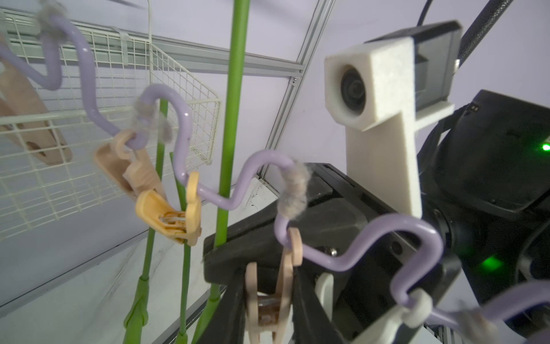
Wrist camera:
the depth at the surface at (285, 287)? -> The range from the camera to the surface at (285, 287) is 0.081 m.
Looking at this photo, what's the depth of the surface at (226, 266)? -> From where the picture was taken, the surface at (226, 266) is about 0.096 m away.
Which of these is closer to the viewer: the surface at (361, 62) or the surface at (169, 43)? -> Out of the surface at (361, 62) and the surface at (169, 43), closest to the camera is the surface at (361, 62).
